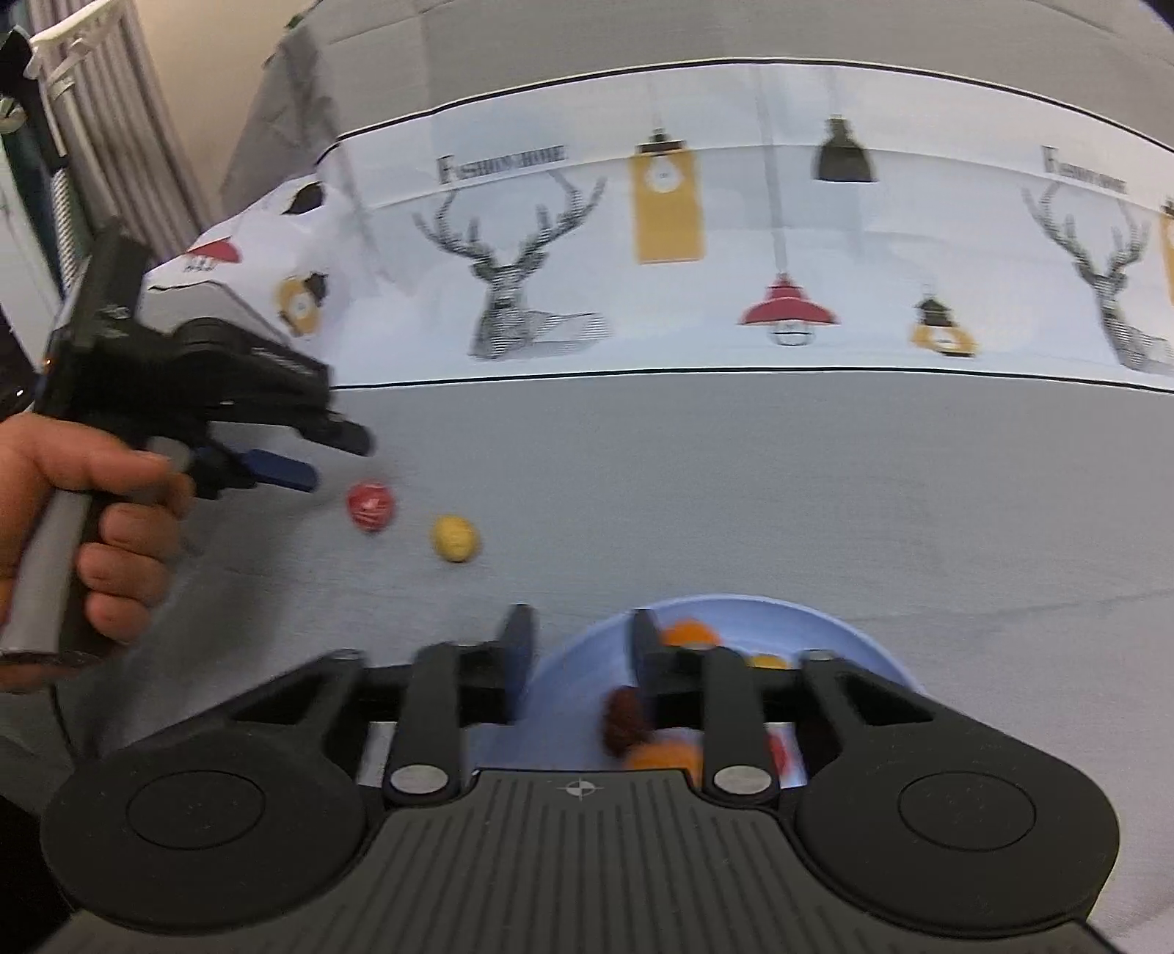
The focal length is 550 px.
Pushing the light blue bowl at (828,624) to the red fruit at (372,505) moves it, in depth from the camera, farther
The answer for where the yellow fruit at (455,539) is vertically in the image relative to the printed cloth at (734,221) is down.
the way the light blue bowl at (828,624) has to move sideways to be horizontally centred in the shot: left.
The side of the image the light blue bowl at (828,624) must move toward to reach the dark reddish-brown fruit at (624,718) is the left.
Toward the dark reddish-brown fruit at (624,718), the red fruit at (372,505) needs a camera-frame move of 15.2 cm to the right, 8.8 cm down and 11.5 cm back.
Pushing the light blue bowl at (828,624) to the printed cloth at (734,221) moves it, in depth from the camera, farther
